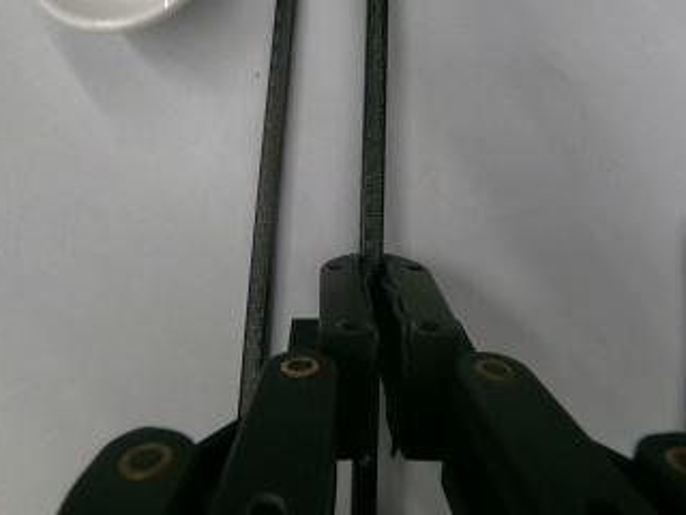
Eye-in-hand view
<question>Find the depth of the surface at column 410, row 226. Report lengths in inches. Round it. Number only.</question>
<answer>4</answer>
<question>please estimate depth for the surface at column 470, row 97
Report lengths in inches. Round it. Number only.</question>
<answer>4</answer>
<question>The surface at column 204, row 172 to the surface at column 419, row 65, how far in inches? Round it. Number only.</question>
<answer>2</answer>
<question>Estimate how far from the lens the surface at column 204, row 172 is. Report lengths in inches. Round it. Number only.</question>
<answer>4</answer>
